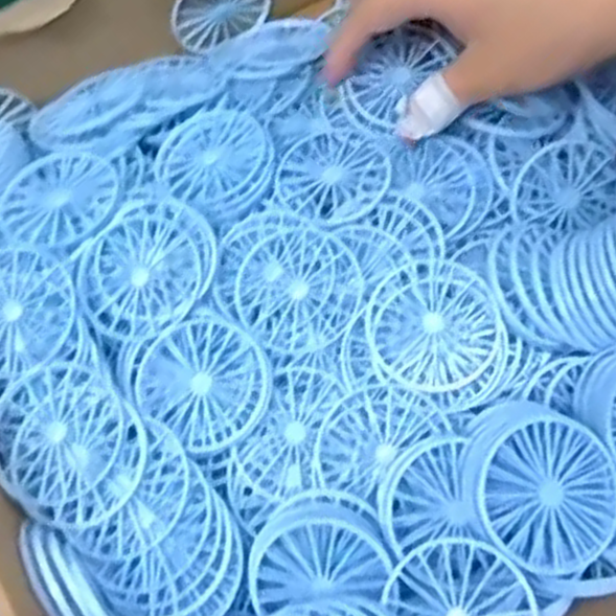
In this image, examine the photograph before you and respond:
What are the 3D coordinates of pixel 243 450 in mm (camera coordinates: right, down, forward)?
(-24, 53, 324)

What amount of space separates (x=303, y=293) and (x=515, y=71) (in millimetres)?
121

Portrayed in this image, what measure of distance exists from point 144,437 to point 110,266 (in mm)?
72

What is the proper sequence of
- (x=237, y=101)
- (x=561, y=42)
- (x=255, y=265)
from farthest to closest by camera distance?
1. (x=237, y=101)
2. (x=255, y=265)
3. (x=561, y=42)

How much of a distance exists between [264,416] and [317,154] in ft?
0.387

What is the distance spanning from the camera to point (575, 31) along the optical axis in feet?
0.947

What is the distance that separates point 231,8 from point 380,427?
8.66 inches

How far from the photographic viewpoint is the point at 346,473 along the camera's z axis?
1.019 feet

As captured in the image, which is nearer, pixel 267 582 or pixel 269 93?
pixel 267 582

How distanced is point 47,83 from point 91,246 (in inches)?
3.62

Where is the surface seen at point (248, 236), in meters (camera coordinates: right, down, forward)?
(-0.025, -0.031, 0.345)

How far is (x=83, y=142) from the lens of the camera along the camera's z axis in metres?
0.366

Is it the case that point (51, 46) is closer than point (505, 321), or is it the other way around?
point (505, 321)

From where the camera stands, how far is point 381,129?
360mm

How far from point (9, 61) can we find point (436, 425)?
0.241 meters

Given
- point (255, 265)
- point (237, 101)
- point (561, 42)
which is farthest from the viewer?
point (237, 101)

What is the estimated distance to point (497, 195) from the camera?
0.350 metres

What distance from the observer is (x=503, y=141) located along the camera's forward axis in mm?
352

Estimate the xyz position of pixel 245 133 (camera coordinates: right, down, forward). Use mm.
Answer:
(-28, -80, 366)

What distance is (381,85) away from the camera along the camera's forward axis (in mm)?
366

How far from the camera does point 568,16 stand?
11.27 inches

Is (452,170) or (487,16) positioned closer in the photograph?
(487,16)

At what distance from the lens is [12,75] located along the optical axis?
1.205ft
